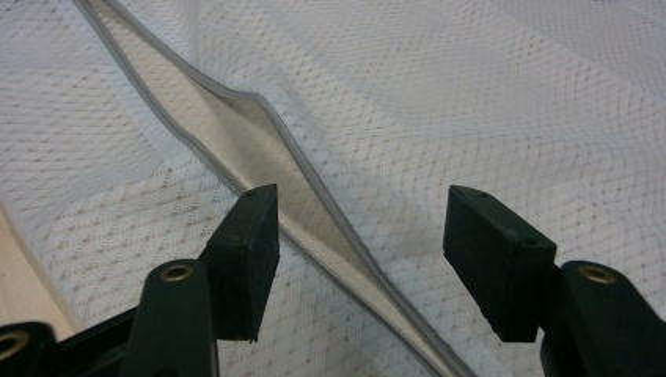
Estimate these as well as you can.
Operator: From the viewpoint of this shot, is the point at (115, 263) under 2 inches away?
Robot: Nope
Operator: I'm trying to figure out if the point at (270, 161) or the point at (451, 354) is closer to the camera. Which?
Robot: point at (451, 354)
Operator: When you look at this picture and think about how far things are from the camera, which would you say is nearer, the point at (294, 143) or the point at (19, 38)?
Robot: point at (294, 143)
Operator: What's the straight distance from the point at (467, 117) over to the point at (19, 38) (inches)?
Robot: 10.4
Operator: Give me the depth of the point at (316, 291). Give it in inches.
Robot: 5.1
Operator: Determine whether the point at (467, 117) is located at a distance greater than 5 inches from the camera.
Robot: Yep
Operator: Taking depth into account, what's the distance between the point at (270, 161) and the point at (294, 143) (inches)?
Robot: 1.2
